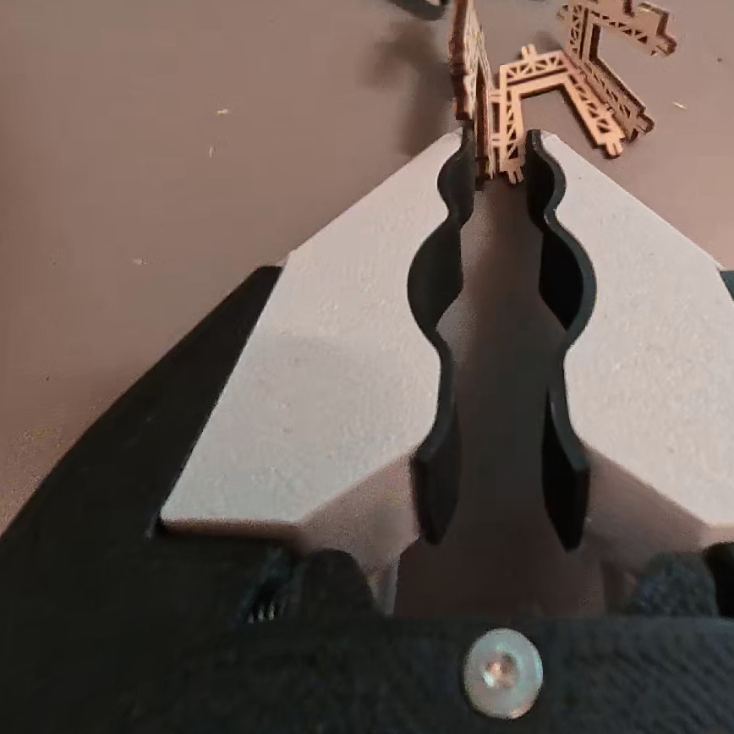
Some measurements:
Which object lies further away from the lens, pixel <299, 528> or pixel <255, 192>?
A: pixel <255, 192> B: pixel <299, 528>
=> A
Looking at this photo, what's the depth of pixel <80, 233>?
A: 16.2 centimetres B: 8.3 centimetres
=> A
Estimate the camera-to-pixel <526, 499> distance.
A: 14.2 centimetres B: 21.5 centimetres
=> A
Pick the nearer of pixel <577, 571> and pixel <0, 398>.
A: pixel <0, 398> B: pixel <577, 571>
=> B
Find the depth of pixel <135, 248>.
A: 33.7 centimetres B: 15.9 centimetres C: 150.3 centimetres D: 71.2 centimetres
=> B
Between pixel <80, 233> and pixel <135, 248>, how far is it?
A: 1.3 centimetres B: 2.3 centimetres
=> A
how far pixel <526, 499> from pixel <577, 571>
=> 1.6 centimetres
